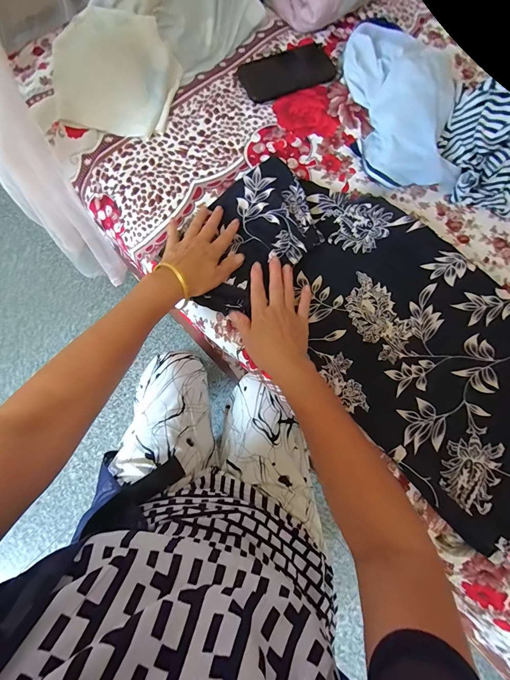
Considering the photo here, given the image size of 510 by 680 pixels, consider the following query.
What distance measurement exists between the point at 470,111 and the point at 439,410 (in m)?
0.453

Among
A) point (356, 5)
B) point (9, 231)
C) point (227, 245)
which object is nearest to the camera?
point (227, 245)

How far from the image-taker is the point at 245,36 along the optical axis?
56.8 cm

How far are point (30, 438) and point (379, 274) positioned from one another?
0.461 meters

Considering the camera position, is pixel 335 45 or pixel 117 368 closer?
pixel 117 368

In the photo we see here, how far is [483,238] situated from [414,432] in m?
0.328

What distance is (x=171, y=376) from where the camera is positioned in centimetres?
47.9

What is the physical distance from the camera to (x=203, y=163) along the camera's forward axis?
0.505 metres

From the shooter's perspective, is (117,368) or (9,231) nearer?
(117,368)

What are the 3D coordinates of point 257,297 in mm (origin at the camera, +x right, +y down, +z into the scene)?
(3, -57, 417)

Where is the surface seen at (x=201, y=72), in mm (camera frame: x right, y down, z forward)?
(-93, -464, 546)

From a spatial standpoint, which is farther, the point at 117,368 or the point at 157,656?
the point at 117,368

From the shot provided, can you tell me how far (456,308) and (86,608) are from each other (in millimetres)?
520

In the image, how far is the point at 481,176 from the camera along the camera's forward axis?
483mm

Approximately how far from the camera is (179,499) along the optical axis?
16.58 inches

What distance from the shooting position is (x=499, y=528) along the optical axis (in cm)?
36.7

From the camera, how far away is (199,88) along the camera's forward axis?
21.17 inches

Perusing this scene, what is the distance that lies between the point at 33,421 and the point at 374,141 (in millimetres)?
604

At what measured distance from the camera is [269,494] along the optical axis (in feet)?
1.440

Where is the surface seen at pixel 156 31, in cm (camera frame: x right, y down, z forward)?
(-15.4, -48.1, 49.2)

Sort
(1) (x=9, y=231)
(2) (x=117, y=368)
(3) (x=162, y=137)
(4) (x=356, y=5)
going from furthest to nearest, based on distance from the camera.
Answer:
(1) (x=9, y=231) → (4) (x=356, y=5) → (3) (x=162, y=137) → (2) (x=117, y=368)

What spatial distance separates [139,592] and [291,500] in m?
0.256

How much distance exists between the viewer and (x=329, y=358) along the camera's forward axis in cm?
42.4
